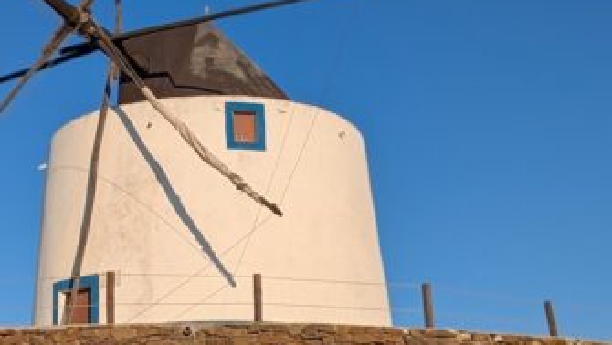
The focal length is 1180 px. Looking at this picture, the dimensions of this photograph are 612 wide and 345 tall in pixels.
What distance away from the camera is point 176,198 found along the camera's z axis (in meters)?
19.5

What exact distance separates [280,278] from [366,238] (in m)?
2.41

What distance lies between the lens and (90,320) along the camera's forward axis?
61.7ft

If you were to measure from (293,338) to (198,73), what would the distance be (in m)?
6.92

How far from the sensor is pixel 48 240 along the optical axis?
20.5m

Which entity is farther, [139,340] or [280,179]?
[280,179]

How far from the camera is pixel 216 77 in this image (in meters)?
21.4

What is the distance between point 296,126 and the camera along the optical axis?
20.5 meters

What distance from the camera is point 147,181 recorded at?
1963cm

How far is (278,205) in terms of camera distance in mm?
19665

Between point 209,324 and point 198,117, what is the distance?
202 inches

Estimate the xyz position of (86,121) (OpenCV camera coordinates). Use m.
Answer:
(-3.87, -0.90, 20.63)

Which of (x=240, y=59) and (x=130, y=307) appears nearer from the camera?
(x=130, y=307)

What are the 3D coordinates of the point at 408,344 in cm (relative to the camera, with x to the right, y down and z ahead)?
(139, 235, 1639)

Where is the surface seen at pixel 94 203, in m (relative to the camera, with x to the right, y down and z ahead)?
(-3.59, 0.53, 19.83)

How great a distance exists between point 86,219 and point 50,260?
1.14 m

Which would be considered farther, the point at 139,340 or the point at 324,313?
the point at 324,313

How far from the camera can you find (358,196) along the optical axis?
834 inches

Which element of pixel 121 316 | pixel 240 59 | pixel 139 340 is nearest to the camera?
pixel 139 340

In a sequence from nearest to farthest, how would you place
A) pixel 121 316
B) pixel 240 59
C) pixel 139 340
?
pixel 139 340
pixel 121 316
pixel 240 59

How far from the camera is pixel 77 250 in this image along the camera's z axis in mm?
19530

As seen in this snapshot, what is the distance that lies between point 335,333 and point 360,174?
5879 millimetres

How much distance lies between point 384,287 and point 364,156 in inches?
105
